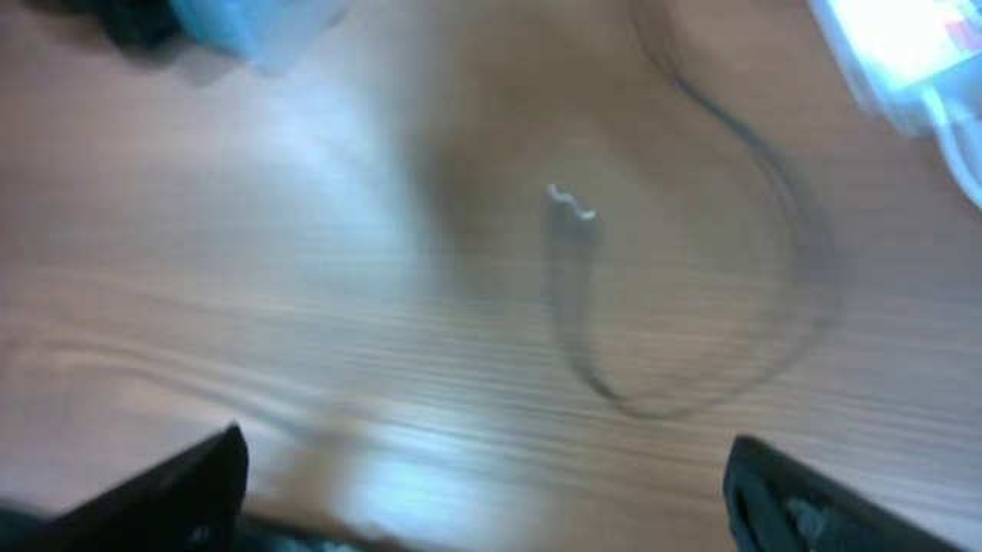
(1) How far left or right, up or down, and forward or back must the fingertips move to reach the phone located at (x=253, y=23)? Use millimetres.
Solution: 108 millimeters left, 82 millimeters up and 182 millimeters forward from the fingertips.
